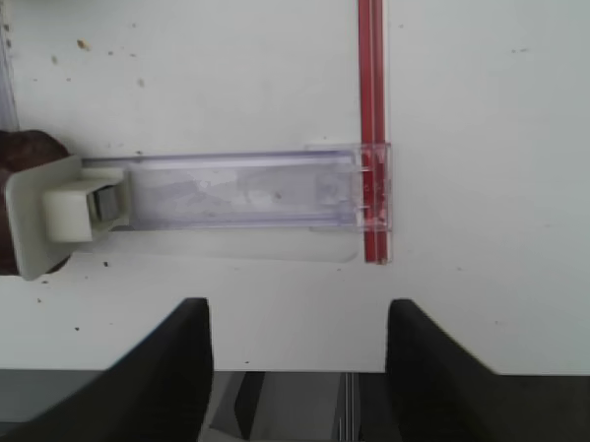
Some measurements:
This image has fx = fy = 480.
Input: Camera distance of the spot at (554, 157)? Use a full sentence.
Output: The camera sees the spot at (554, 157) at a depth of 199 millimetres.
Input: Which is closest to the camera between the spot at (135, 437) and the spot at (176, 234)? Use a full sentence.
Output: Of the spot at (135, 437) and the spot at (176, 234), the one in front from the camera's view is the spot at (135, 437).
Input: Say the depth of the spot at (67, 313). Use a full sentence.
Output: Measured from the camera, the spot at (67, 313) is 241 millimetres away.
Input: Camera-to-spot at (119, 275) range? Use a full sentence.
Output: Seen from the camera, the spot at (119, 275) lies at a depth of 233 millimetres.
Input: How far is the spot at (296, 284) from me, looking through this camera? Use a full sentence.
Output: The z-distance from the camera to the spot at (296, 284) is 225 millimetres.
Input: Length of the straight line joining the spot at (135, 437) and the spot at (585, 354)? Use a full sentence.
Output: The Euclidean distance from the spot at (135, 437) to the spot at (585, 354) measures 217 millimetres.
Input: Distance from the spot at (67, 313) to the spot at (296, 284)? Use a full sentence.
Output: The distance separating the spot at (296, 284) and the spot at (67, 313) is roughly 115 millimetres.
